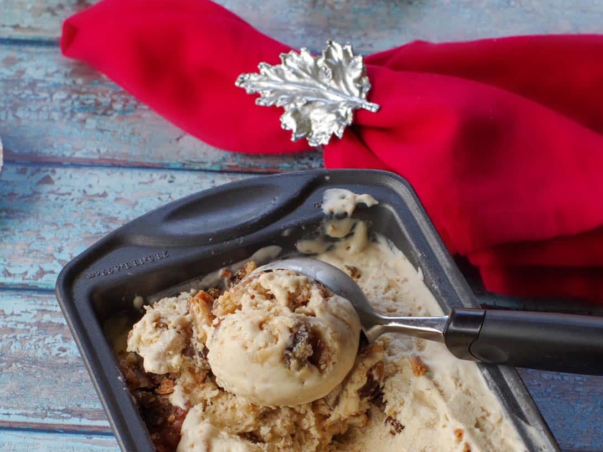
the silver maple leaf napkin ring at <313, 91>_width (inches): 2.4
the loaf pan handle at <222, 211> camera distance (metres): 0.567
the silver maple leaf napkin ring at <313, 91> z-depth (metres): 0.655
